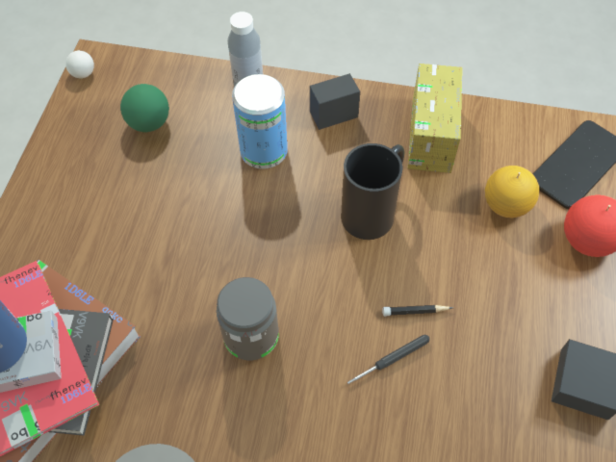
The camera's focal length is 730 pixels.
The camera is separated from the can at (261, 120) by 914 mm.
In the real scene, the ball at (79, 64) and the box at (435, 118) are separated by 519 mm, point to point.
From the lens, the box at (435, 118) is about 952 mm away.
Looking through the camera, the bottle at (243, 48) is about 1003 mm away.
